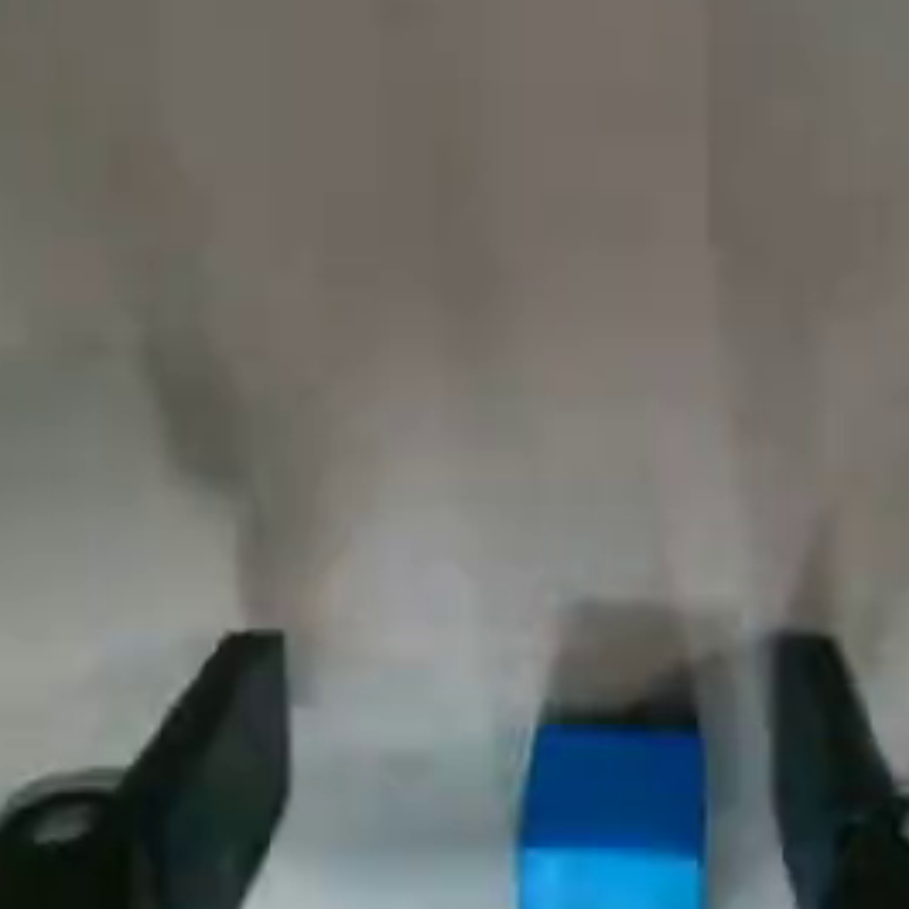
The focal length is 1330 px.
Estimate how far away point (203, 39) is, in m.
0.133
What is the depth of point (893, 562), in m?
0.147
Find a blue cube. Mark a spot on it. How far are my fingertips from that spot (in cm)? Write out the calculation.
Where the fingertips would meet: at (533, 695), depth ~ 15.6 cm
Blue cube: at (613, 879), depth ~ 13.7 cm
Ahead = object depth - fingertip depth = 13.7 - 15.6 = -1.9 cm
Right of the fingertips ~ 0.9 cm
Down from the fingertips ~ 1.3 cm
Total distance = sqrt(ahead**2 + right**2 + down**2) = sqrt((-1.9)**2 + 0.9**2 + 1.3**2) = 2.5 cm
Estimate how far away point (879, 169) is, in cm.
13.2
